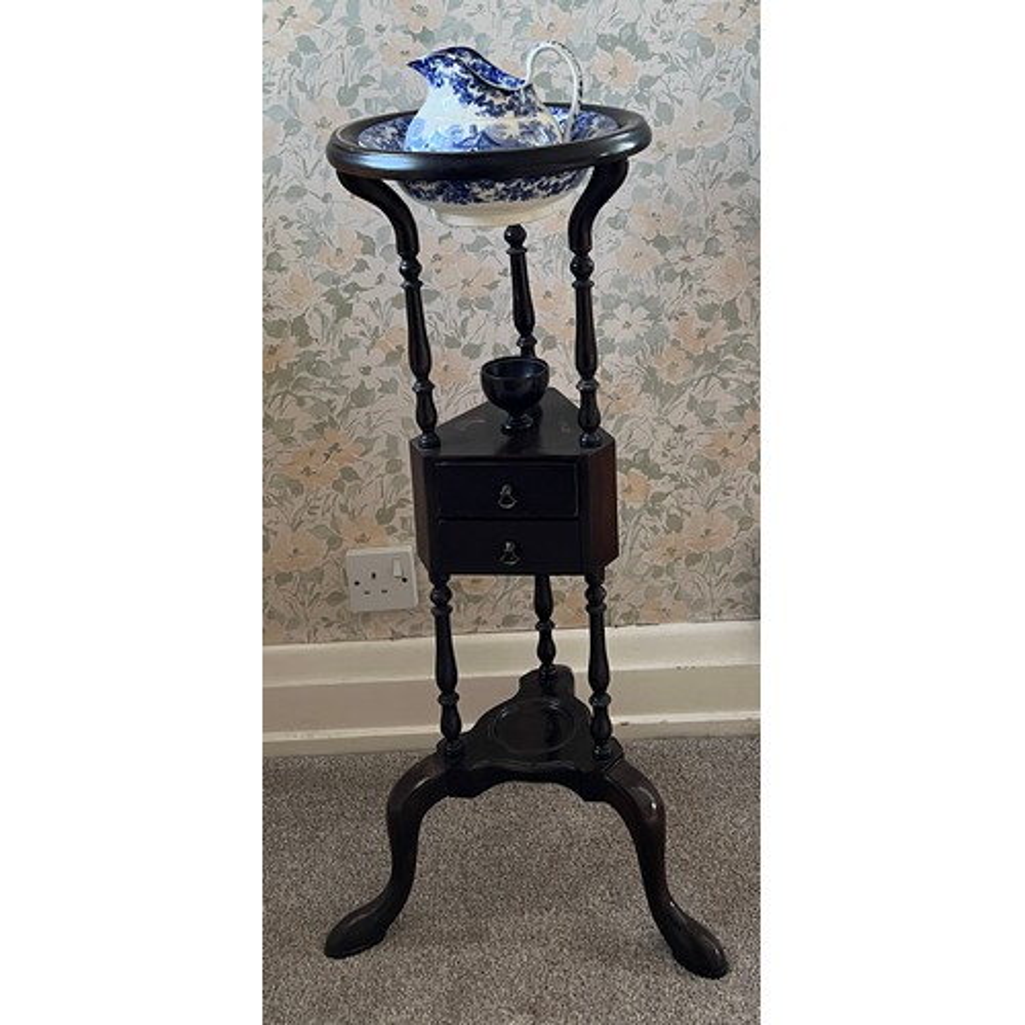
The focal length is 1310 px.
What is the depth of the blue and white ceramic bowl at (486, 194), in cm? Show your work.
Edge pixels: (358, 139), (613, 129)
Real size: about 26.6 cm
Size in pixels = sqrt((613 - 358)^2 + (139 - 129)^2) = 255 px
Distance from the camera = focal length * real size / size in pixels = 1310 * 26.6 / 255 = 136.7 cm
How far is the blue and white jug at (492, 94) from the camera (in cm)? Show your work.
Edge pixels: (412, 119), (580, 110)
Real size: about 17.4 cm
Size in pixels = sqrt((580 - 412)^2 + (119 - 110)^2) = 168 px
Distance from the camera = focal length * real size / size in pixels = 1310 * 17.4 / 168 = 135.7 cm
